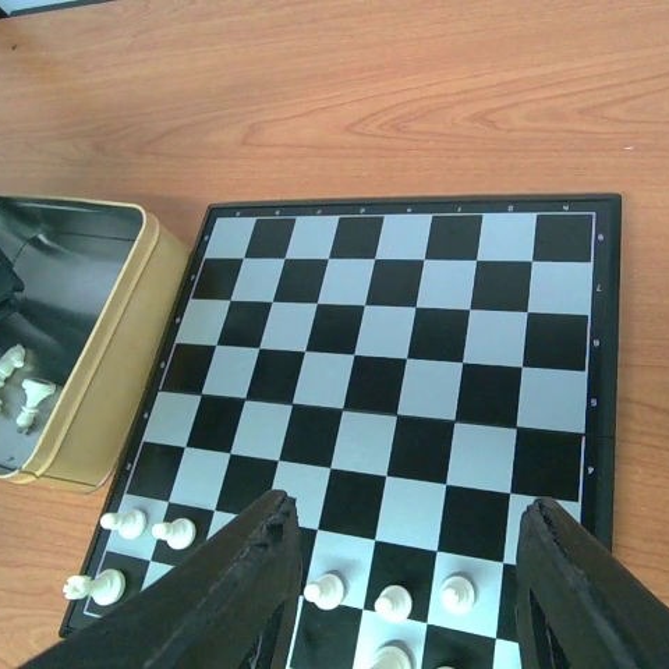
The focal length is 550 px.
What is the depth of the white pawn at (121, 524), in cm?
28.8
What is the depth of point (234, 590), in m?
0.065
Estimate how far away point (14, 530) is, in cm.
34.7
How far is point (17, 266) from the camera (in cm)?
44.5
